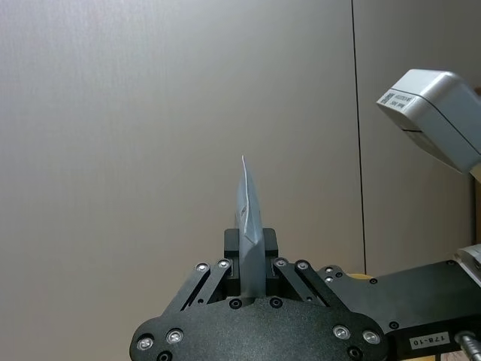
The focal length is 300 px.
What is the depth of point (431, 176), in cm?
73.3
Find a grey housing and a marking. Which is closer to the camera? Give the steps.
Grey housing: pixel (444, 125), depth ≈ 12.3 cm
Marking: pixel (424, 343), depth ≈ 16.4 cm
Comparison: 12.3 < 16.4
Closer to the camera: grey housing
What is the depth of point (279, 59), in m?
0.516
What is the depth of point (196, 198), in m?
0.446
